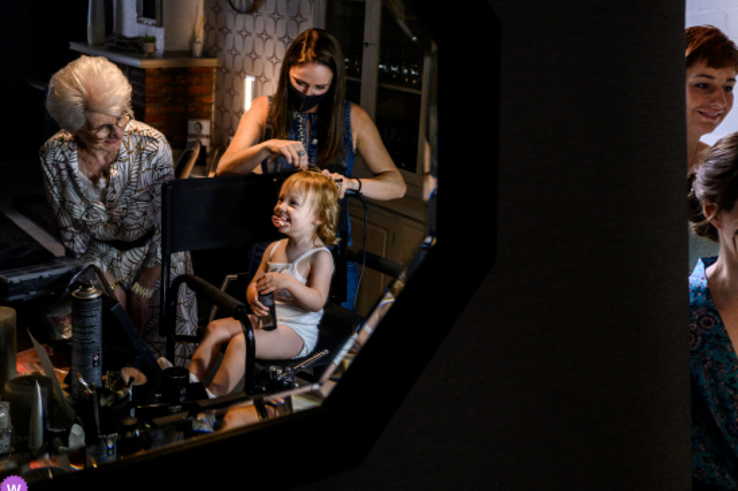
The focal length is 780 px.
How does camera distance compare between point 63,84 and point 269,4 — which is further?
point 63,84

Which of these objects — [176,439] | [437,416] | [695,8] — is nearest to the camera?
[176,439]

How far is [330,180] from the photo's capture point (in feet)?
2.48

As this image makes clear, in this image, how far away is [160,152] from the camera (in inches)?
45.9

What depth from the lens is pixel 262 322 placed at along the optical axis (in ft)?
2.56

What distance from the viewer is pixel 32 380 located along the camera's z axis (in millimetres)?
680

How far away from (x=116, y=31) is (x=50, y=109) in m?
2.02

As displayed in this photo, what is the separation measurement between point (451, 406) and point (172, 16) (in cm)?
206

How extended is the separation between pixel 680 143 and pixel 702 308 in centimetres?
38

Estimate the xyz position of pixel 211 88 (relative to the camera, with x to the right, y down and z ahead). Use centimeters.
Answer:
(-27, -27, 137)

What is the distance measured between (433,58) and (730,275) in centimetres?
67

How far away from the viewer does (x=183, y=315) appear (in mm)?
882

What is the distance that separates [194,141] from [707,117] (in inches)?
40.9

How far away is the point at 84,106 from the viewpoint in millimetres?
1205

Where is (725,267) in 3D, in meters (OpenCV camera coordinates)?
(0.52, 0.03, 1.12)

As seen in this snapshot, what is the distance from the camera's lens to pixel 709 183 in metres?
1.13

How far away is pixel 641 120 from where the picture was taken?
2.55 ft

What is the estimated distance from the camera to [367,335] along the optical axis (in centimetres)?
66

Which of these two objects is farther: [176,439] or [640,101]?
[640,101]

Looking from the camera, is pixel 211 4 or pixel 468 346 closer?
pixel 468 346

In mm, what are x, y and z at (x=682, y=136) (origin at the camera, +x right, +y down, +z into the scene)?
(330, -115, 816)

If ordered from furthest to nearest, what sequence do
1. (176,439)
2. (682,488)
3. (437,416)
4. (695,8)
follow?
(695,8)
(682,488)
(437,416)
(176,439)

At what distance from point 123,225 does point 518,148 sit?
642 millimetres
